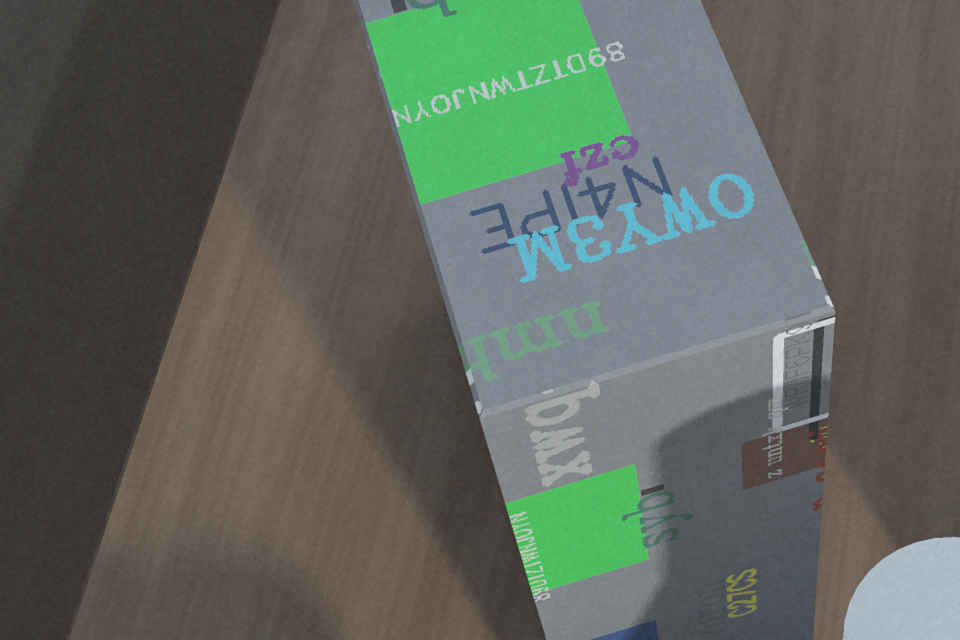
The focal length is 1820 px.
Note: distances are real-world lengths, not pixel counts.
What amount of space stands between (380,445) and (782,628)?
0.177 meters

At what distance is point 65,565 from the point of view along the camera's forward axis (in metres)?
0.808

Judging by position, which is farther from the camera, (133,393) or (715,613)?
(133,393)

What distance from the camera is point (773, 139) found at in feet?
1.832

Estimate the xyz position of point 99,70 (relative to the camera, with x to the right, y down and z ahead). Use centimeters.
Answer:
(-16.4, -10.7, 78.3)

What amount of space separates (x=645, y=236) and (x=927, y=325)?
0.873 feet

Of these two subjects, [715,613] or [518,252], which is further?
[715,613]

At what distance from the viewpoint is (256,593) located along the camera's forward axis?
50.7 centimetres

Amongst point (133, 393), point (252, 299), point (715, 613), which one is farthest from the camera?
point (133, 393)

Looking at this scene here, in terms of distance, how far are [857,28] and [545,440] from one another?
337mm

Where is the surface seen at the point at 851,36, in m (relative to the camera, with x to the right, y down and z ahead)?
(0.117, -0.089, 0.574)

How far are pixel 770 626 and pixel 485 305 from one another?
0.133 meters

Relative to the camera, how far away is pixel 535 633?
1.608 feet

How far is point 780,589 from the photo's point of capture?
1.167ft

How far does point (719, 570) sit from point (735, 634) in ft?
0.122

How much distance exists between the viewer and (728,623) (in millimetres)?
364

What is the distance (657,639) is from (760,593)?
2.3 centimetres

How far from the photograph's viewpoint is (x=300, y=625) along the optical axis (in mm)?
500

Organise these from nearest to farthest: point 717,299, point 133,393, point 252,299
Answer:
point 717,299, point 252,299, point 133,393

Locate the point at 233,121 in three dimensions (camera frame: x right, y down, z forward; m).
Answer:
(-0.128, -0.103, 0.944)

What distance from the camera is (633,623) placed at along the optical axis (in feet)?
1.149

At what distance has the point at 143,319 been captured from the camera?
2.823 feet
